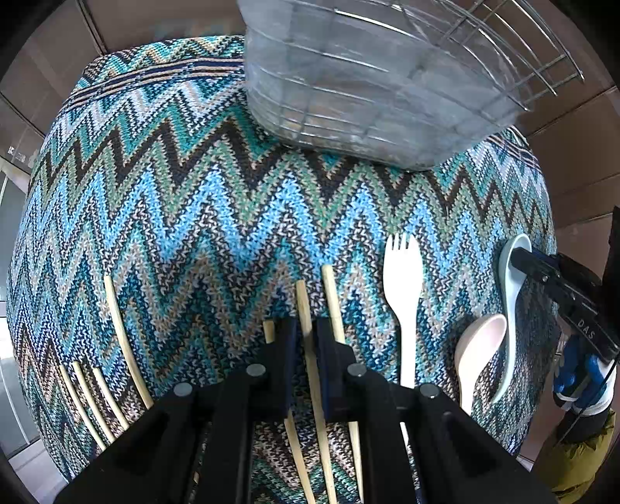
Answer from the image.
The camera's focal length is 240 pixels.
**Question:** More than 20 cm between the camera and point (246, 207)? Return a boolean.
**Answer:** false

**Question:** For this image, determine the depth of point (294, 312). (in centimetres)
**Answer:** 12.0

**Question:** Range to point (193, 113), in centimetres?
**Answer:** 12.0

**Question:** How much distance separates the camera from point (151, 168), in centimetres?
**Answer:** 11.3

